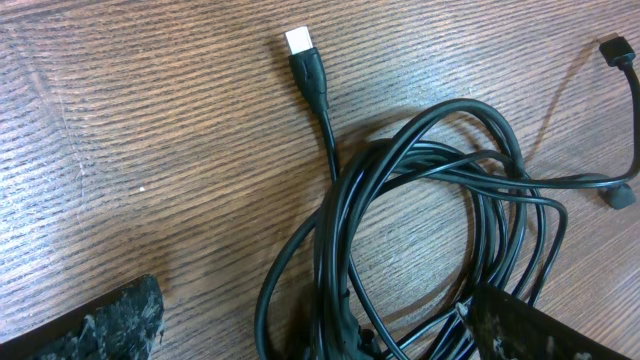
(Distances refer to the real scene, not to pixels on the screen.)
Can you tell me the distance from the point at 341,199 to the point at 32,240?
9.1 cm

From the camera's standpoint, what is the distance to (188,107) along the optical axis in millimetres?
103

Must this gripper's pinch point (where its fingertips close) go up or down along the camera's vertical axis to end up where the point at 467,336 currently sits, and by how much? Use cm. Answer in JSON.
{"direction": "down", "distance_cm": 4.2}

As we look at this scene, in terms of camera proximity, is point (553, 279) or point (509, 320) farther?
point (553, 279)

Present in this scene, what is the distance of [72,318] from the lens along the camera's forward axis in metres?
0.065

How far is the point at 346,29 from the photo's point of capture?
121mm

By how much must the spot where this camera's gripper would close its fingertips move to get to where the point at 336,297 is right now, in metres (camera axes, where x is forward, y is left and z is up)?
(0.013, -0.006, -0.005)

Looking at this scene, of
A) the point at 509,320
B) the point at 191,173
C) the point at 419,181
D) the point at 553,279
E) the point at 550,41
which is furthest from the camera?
the point at 553,279

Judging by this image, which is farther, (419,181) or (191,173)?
(419,181)

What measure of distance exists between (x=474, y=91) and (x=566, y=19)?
0.247 feet

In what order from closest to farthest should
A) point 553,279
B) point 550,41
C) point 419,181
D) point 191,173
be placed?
point 191,173
point 419,181
point 550,41
point 553,279

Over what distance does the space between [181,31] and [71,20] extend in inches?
1.12

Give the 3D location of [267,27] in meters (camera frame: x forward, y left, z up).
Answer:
(0.110, 0.018, 0.052)

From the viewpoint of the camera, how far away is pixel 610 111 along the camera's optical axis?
0.627 ft

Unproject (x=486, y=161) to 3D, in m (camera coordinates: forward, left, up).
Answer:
(0.156, -0.080, 0.009)

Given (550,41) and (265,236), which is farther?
(550,41)

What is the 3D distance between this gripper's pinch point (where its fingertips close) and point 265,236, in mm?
32

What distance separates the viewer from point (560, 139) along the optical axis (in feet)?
0.576

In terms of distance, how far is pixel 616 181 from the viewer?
15.8 centimetres

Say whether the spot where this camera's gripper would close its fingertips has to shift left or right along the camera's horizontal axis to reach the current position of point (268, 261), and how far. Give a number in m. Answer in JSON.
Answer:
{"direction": "left", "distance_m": 0.018}

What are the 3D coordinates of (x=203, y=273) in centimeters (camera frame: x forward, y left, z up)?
(11.0, 4.0, -3.1)

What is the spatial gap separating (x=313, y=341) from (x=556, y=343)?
0.078 m

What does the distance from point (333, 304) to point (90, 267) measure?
0.076 metres

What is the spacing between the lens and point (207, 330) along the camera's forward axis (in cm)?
11.2

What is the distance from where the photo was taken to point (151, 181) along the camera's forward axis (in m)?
0.101

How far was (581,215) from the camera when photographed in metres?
0.191
